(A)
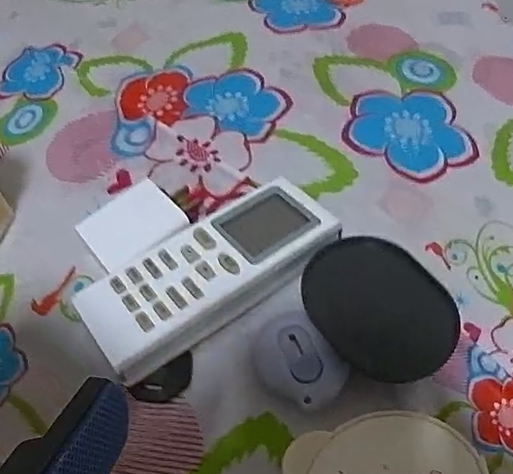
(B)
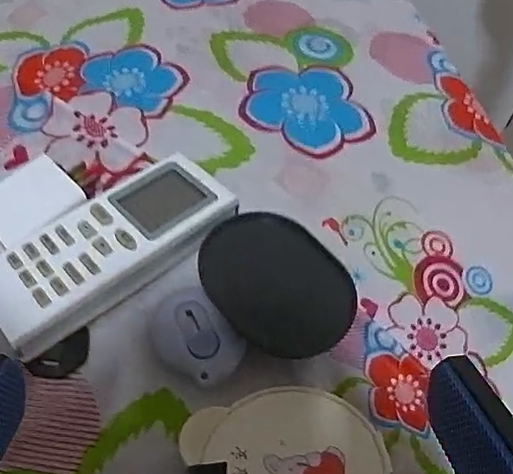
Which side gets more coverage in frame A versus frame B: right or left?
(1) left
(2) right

1

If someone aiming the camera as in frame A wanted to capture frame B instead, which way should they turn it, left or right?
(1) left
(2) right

2

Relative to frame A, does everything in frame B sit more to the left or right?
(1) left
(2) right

1

